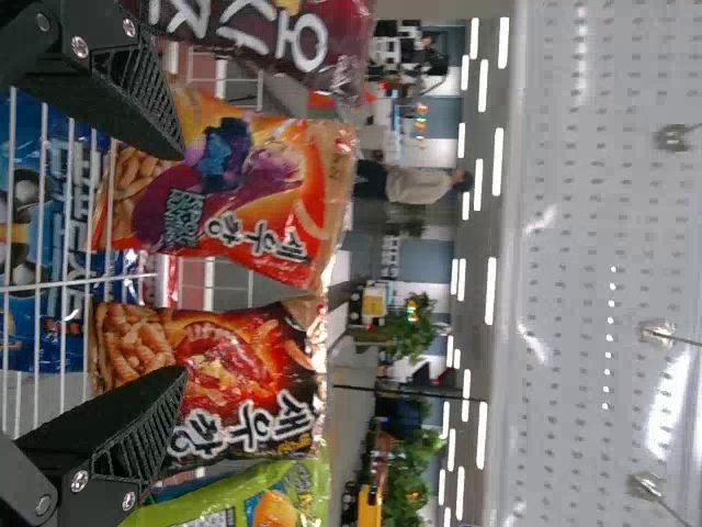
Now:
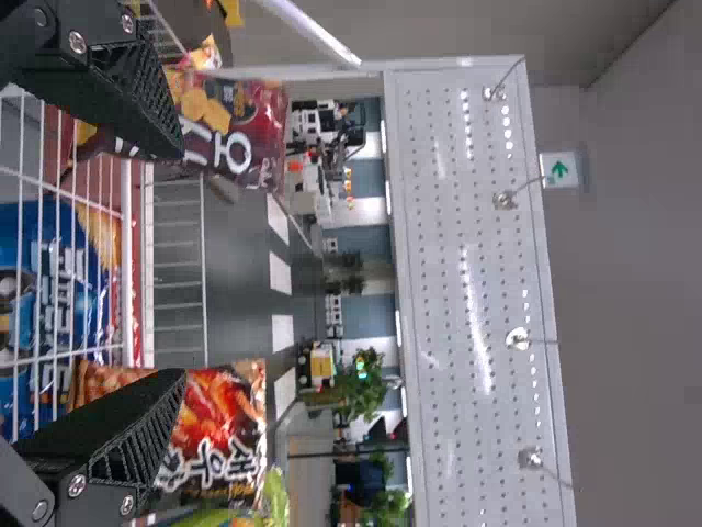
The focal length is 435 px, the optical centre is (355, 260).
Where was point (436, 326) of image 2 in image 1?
[543, 301]
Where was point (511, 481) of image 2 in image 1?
[615, 508]
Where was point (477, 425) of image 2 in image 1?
[580, 433]
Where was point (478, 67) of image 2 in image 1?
out of view
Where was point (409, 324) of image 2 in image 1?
[507, 294]
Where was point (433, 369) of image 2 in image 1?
[532, 354]
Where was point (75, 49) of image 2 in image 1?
on the gripper
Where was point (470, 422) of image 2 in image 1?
[569, 427]
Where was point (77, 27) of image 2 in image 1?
on the gripper
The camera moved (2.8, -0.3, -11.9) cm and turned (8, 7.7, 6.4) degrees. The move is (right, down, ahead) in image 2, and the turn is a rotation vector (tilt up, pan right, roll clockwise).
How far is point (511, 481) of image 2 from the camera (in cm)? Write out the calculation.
Same point in image 1: (615, 508)
Lens distortion: small
With the camera's turn undone = (615, 508) rotated by (-8, -7.7, -6.4) degrees = (588, 544)
Parallax in x = 588 - 511 = 77 px
Pixels from centre = 588 - 355 = 233 px
Depth = (focal length · move right - pixels from centre · move ahead) / parallax = (435 · 2.8 - 233 · (-11.9)) / 77 = (1218 - (-2772.7)) / 77 = 3990.7 / 77 = 51.8 cm
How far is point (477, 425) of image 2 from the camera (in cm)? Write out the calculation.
Same point in image 1: (580, 433)
Lens distortion: small
With the camera's turn undone = (580, 433) rotated by (-8, -7.7, -6.4) degrees = (542, 470)
Parallax in x = 542 - 477 = 65 px
Pixels from centre = 542 - 355 = 187 px
Depth = (focal length · move right - pixels from centre · move ahead) / parallax = (435 · 2.8 - 187 · (-11.9)) / 65 = (1218 - (-2225.3)) / 65 = 3443.3 / 65 = 53.0 cm
